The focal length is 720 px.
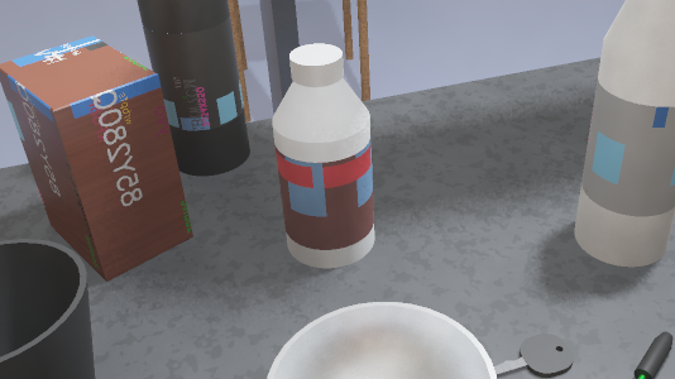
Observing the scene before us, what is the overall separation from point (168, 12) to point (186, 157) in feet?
0.377

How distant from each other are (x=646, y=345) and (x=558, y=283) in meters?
0.065

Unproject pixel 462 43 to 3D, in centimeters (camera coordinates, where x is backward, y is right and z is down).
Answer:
(-269.1, 47.1, -55.2)

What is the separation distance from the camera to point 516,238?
47.5 centimetres

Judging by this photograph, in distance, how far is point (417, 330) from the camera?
381 mm

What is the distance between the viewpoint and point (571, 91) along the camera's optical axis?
2.094ft

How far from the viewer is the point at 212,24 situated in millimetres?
499

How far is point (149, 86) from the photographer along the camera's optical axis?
42.9 cm

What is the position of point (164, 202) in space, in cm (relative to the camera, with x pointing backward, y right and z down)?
(-47.1, -10.8, 0.8)

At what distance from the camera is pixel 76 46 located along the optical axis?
18.38 inches

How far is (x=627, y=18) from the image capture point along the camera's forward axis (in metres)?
0.375

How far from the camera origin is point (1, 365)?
0.316 metres

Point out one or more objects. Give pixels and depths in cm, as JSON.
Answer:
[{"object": "bottle", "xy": [652, 80], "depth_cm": 37.1}]
